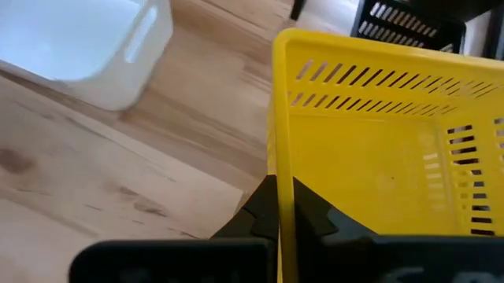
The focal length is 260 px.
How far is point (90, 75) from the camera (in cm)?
17.8
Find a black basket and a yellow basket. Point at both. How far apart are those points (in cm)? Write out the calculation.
Black basket: at (392, 22), depth: about 28.5 cm
Yellow basket: at (386, 120), depth: about 19.2 cm
Offset across the image: about 13.0 cm
Depth offset = 28.5 - 19.2 = 9.3 cm
Straight-line distance = sqrt(offset across the image^2 + depth offset^2) = sqrt(13.0^2 + 9.3^2) = 16.0 cm
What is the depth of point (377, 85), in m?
0.15
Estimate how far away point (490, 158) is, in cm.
17.3
